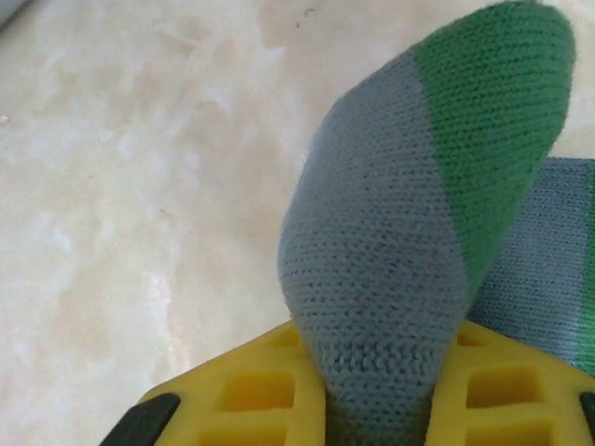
tool tip to the sock @ (x=425, y=156) = 4.6 cm
